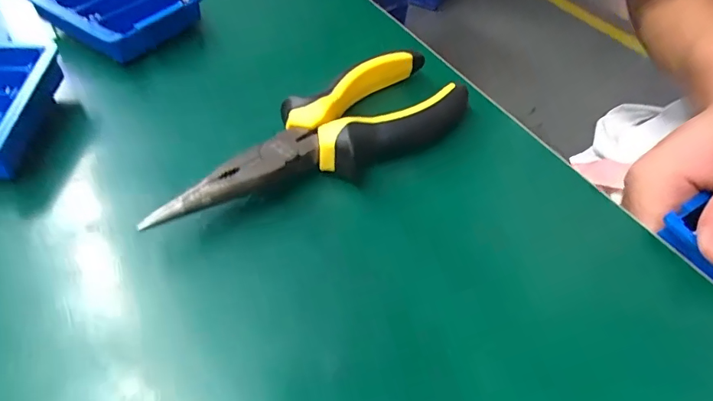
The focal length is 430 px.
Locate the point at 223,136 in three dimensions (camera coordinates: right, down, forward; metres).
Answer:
(-0.236, -0.114, 0.759)

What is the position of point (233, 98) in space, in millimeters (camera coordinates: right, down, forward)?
(-204, -169, 707)

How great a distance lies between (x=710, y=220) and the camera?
6.49 inches

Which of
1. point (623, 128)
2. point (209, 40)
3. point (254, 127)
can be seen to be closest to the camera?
point (623, 128)

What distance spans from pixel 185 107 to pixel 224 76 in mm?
83

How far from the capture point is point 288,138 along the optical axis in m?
0.18

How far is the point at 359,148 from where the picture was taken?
0.18 metres

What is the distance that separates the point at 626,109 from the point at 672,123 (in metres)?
0.06

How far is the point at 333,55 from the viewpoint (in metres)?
0.70

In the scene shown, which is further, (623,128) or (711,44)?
(623,128)

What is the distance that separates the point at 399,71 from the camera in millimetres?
224

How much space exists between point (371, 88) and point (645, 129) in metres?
0.31

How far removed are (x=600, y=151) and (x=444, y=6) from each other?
180.9 cm

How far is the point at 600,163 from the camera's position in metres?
0.38

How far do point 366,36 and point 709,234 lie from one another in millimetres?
604

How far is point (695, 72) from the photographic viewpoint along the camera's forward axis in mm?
240

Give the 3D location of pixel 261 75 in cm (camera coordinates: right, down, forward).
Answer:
(-15.2, -20.0, 68.1)

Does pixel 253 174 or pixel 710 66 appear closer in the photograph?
pixel 253 174

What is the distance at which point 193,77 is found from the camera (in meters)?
0.64

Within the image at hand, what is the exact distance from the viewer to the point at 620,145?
40.5cm

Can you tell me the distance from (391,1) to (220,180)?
1444 millimetres

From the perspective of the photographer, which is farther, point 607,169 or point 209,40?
point 209,40

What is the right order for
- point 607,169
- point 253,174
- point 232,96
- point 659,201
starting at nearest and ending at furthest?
point 253,174
point 659,201
point 607,169
point 232,96
